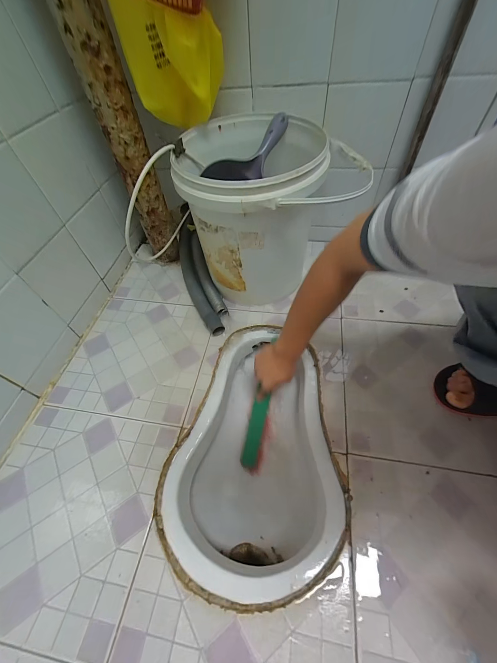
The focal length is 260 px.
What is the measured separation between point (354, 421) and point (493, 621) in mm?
269

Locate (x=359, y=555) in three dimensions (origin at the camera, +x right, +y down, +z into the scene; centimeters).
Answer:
(15.8, 31.9, 37.2)

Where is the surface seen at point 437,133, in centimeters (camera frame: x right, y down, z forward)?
(38.1, -40.0, 52.9)

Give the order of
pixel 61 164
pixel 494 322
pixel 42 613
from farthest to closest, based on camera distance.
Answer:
pixel 61 164
pixel 42 613
pixel 494 322

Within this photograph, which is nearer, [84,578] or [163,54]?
[84,578]

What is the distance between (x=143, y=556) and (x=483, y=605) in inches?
17.81

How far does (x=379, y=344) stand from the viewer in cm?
57.9

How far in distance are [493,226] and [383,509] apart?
0.403 m

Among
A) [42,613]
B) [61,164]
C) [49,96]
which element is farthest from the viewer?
[61,164]

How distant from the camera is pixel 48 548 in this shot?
1.284 feet

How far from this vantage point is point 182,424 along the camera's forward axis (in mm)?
499

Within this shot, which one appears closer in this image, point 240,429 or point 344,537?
point 344,537

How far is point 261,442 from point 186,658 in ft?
1.090

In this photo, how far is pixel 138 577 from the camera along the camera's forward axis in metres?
0.370

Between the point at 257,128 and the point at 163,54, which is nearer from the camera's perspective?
the point at 163,54

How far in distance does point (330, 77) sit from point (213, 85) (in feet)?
0.804

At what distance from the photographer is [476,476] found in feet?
1.364

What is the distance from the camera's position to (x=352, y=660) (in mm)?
313

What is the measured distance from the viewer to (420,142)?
534 millimetres

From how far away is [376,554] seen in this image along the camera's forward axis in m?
0.371

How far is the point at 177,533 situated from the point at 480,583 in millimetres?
419

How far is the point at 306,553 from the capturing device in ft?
1.371

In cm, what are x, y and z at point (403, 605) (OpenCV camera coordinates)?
(20.0, 35.4, 33.8)
